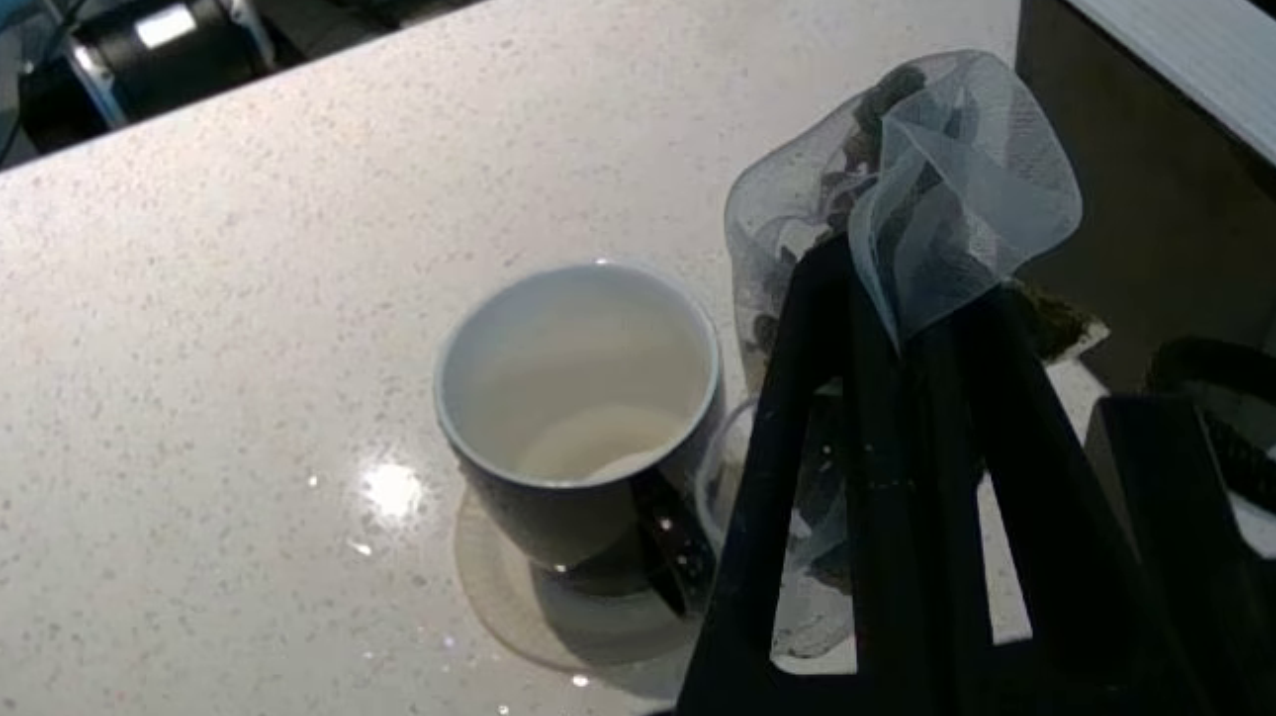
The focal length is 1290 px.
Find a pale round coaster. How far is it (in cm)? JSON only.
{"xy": [572, 629], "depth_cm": 45.0}
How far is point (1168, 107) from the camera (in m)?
0.40
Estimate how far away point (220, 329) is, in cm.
54.4
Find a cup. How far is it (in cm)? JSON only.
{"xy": [582, 378], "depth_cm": 43.5}
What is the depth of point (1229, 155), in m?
0.38
